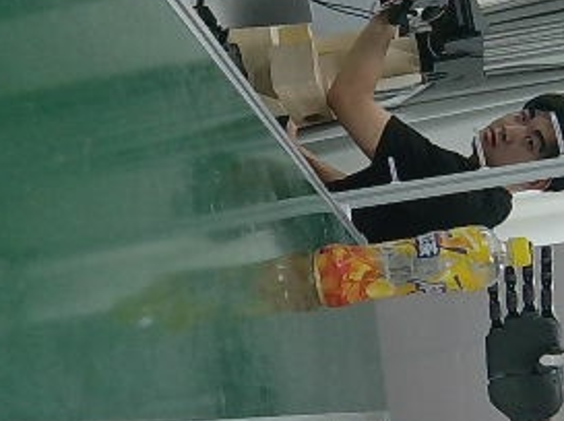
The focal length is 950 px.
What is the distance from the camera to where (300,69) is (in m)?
1.973

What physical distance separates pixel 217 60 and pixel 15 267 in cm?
38.1

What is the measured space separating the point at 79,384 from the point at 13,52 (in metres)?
0.122

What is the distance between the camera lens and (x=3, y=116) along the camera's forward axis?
323 mm

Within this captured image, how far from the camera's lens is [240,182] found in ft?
2.253

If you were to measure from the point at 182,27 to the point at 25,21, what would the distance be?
243 millimetres

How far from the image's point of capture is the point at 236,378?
0.589m

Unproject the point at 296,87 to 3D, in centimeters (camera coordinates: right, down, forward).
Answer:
(3.0, -25.4, 197.9)

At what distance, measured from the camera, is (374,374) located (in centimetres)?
136.0

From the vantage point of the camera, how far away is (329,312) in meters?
1.026

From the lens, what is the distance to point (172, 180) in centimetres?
51.1

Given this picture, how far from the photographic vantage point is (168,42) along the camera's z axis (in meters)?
0.550

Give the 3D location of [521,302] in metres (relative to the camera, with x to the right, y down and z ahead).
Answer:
(0.365, 0.140, 1.439)

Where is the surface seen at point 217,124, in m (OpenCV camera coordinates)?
(-0.043, -0.057, 0.640)

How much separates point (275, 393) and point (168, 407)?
27.0 cm

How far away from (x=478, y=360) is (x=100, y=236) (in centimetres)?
140.4

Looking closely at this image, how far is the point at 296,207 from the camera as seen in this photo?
90.8cm
